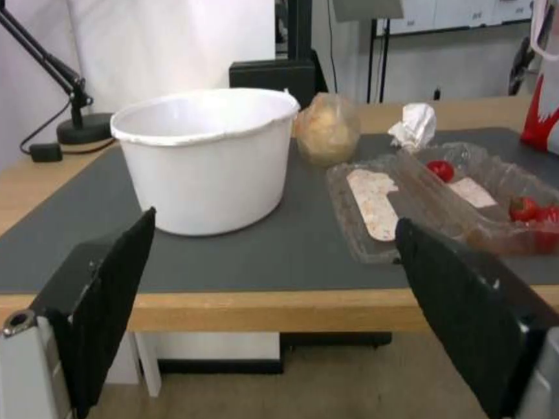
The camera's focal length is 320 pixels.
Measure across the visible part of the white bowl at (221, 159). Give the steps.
Actual size ≈ 17.3 cm
Opposite edges: (130, 175), (288, 148)
Size in pixels = √((288 − 130)² + (175 − 148)²) = 160 px
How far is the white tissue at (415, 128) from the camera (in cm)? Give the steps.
Actual size ≈ 5.4 cm
Opposite edges: (401, 119), (431, 138)
Size in pixels = √((431 − 401)² + (138 − 119)²) = 36 px
Depth = focal length × actual size / size in pixels = 320 × 5.4 / 36 = 48.0 cm
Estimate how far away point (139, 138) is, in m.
0.292
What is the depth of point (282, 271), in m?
0.292
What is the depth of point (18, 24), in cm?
62.8
